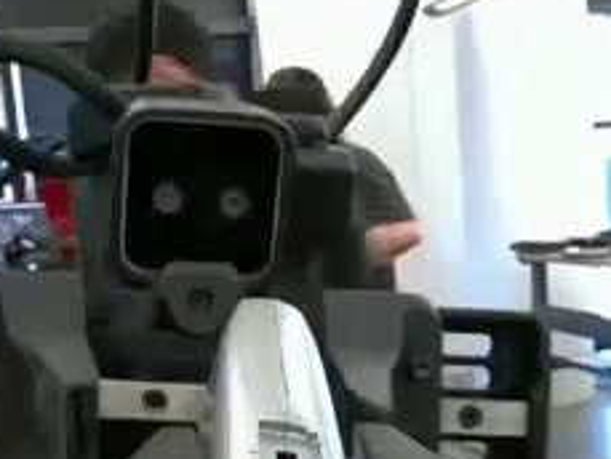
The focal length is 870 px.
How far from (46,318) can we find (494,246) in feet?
15.813

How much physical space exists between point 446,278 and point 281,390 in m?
4.998

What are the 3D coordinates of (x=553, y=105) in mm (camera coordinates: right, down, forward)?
(1257, -624, 4723)

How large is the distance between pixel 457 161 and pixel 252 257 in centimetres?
490.8

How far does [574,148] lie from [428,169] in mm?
794

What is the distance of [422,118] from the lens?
5071 mm

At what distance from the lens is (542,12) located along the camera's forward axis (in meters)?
4.805

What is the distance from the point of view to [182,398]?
8.25 inches

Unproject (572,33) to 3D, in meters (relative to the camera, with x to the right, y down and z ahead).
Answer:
(1.337, -0.983, 4.719)

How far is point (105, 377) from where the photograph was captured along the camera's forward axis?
21.6cm

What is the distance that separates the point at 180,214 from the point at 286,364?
5.10 inches

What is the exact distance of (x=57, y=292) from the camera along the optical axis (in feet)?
0.650

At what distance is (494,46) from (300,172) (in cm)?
485.3

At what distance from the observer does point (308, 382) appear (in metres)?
0.118

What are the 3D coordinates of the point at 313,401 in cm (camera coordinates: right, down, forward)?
(0.1, 2.3, 11.4)

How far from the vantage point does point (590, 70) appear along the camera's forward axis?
15.292 feet

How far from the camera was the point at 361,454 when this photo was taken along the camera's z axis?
98 mm

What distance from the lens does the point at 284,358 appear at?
121mm
